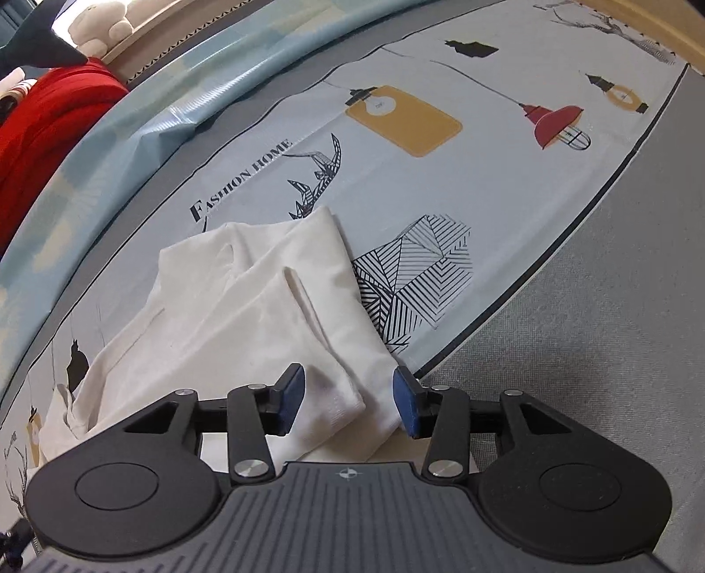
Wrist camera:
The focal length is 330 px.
### What's the distance from my viewpoint to the printed bed cover near <507, 185>?
The distance from the camera to the printed bed cover near <507, 185> is 8 inches.

### What's the camera depth reading for the printed sheet near <485, 185>?
Measured from the camera, the printed sheet near <485, 185> is 9 inches away.

### I'd like the distance from the camera to the white garment near <247, 318>.
The image puts the white garment near <247, 318> at a depth of 7 inches.

### Length of the straight line joining the white garment near <247, 318> and the surface at <554, 387>?
Measured in 3D, the distance from the white garment near <247, 318> to the surface at <554, 387> is 7 inches.

